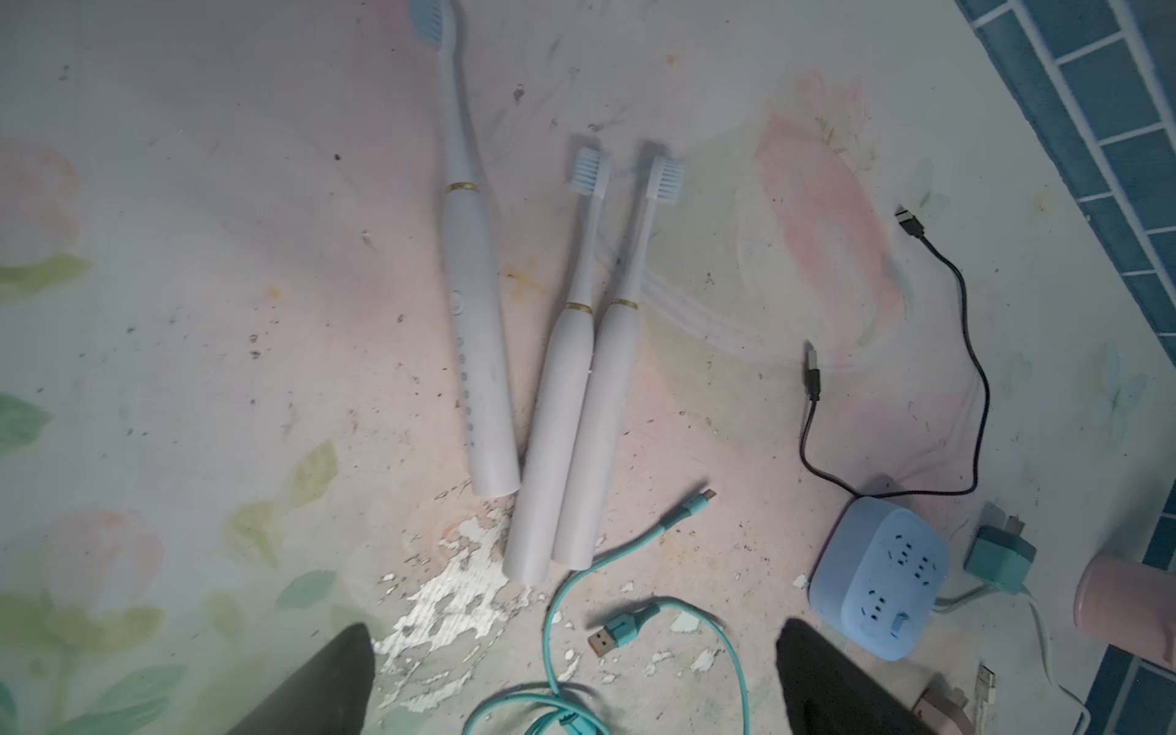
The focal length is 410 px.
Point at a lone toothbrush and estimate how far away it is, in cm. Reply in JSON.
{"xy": [481, 356], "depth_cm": 19.4}
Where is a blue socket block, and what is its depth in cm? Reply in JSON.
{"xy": [882, 575], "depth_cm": 29.3}
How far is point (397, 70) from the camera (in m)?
0.187
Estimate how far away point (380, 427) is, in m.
0.201
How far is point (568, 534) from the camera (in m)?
0.221
